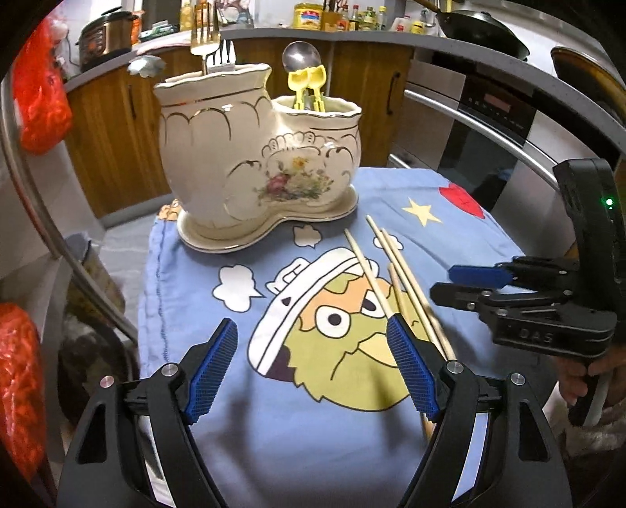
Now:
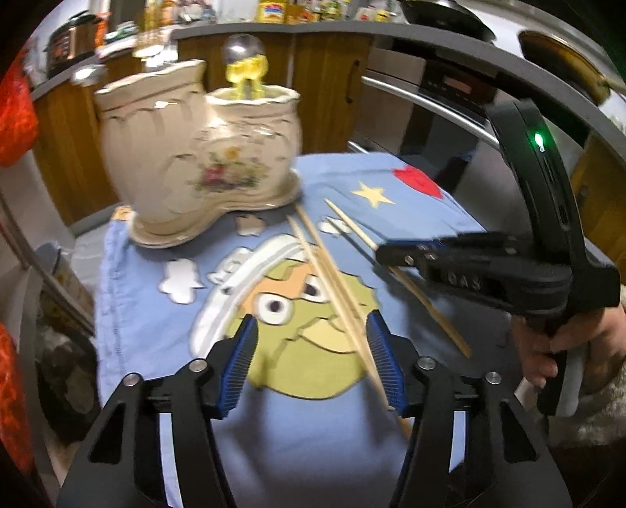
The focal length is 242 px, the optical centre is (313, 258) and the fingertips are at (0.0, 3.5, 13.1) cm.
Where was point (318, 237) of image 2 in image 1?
[374, 253]
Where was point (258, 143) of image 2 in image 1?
[325, 155]
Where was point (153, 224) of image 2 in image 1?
[210, 229]
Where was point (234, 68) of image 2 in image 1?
[295, 76]
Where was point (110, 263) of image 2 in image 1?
[157, 264]
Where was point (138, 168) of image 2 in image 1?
[200, 169]
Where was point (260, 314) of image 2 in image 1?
[319, 326]
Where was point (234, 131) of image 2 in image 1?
[301, 141]
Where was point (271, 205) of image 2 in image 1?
[328, 217]
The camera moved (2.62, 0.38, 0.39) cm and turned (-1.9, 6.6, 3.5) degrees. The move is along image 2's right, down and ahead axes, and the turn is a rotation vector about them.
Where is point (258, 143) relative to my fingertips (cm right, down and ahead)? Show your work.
Match in image 1: (325, 155)
Lens distortion: too large to triangulate
Estimated depth ≈ 16.6 cm
Right of the camera ≈ -4.2 cm
Down from the camera ≈ -8.8 cm
From the fingertips = (right, down, depth) − fingertips = (-4.2, -8.8, 16.6) − (0.0, 3.5, 13.1) = (-4.2, -12.3, 3.5) cm
If I closed now, would that point be between the fingertips? no
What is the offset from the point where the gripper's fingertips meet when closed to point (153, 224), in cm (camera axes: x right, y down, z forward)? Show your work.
Match in image 1: (210, 229)
Lens distortion: too large to triangulate
Estimated depth ≈ 16.9 cm
Right of the camera ≈ -13.5 cm
Down from the camera ≈ -2.8 cm
From the fingertips = (right, down, depth) − fingertips = (-13.5, -2.8, 16.9) − (0.0, 3.5, 13.1) = (-13.5, -6.3, 3.8) cm
If I closed now, would that point be between the fingertips? no
